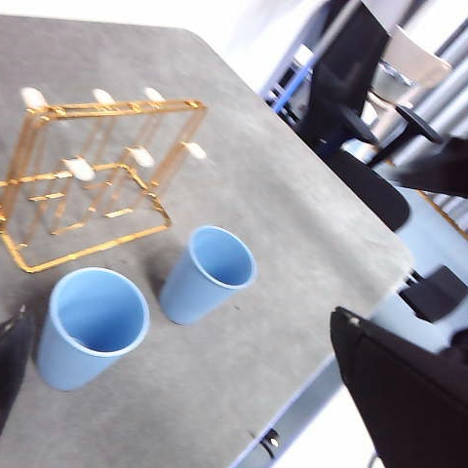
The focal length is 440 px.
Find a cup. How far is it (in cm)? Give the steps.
Position in the image: (98, 314)
Edges: (37, 357), (136, 285)
Apparent size = sqrt((136 - 37)**2 + (357 - 285)**2) = 122 px
Actual size ~ 11.1 cm
Depth = focal length * actual size / apparent size = 440 * 11.1 / 122 = 40.0 cm
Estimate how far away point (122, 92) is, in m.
0.792
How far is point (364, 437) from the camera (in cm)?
56.9
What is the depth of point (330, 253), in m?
0.775
